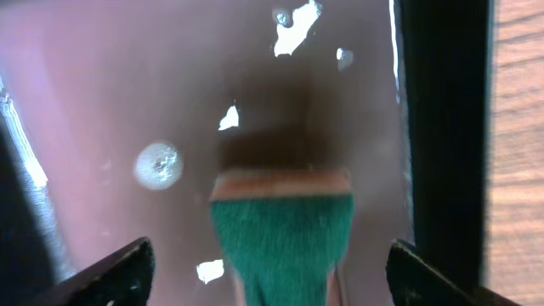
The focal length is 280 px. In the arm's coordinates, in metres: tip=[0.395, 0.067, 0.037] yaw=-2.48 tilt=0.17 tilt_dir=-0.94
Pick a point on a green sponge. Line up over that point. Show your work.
Green sponge: at (282, 234)
Going straight down, the gripper lands at: (268, 241)
Error right in the picture ≈ 0.005 m
Error up in the picture ≈ 0.004 m
Picture right, in the arm's axes = (cos(yaw), sin(yaw)) = (cos(-2.48), sin(-2.48)) = (-0.789, -0.614)
Picture up, in the arm's axes = (-sin(yaw), cos(yaw)) = (0.614, -0.789)
Move = error right × picture right + error up × picture up = 0.005 × (-0.789, -0.614) + 0.004 × (0.614, -0.789) = (-0.001, -0.006) m
Target = tip + move = (0.395, 0.067) + (-0.001, -0.006) = (0.394, 0.061) m
Length of the move = √((-0.001)² + (-0.006)²) = 0.006 m
Lined up to begin with (within 0.02 m)? 0.006 < 0.02, so yes
